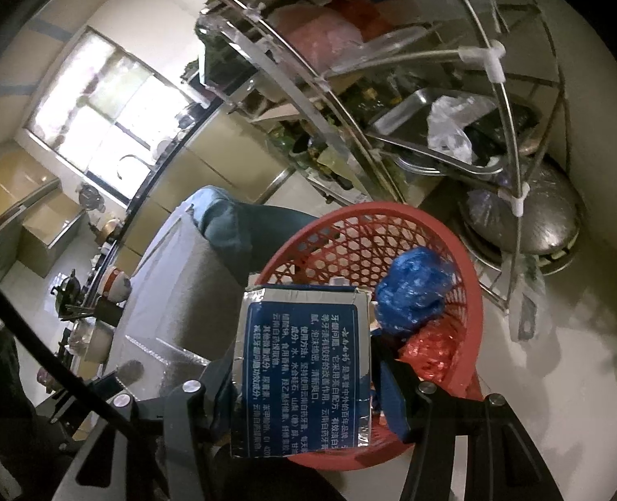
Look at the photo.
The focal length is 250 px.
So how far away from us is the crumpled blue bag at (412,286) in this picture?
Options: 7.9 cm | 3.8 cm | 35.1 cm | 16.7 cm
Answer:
16.7 cm
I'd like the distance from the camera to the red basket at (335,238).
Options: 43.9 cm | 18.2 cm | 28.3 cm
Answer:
28.3 cm
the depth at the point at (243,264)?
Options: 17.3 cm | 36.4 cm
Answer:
36.4 cm
